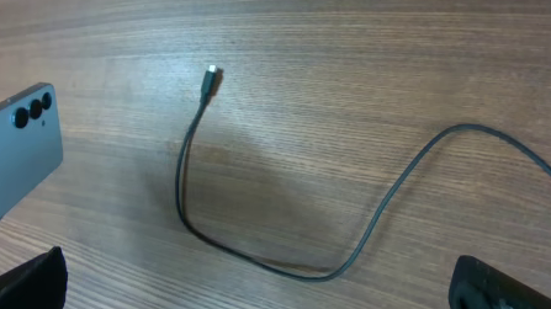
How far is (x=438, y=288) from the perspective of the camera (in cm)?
31.5

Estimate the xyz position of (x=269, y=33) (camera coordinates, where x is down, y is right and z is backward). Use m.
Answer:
(-0.120, -0.006, -0.390)

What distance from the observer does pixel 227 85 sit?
40.2 centimetres

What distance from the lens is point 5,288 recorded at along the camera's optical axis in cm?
7.3

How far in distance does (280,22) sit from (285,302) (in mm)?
261

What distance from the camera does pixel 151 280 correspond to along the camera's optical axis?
16.31 inches

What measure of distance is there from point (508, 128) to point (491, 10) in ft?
0.315

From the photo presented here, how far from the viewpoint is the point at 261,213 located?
375mm

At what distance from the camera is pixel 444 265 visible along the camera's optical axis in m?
0.315

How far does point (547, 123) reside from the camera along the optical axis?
297 millimetres

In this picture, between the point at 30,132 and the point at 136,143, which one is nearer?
the point at 30,132

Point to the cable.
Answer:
(313,278)

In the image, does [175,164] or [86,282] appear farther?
[86,282]

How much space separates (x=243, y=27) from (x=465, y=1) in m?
0.204

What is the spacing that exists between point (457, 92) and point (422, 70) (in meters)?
0.033

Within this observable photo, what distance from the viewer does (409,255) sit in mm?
325

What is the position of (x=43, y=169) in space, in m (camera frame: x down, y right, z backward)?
(0.011, -0.177, -0.297)

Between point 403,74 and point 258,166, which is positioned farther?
point 258,166
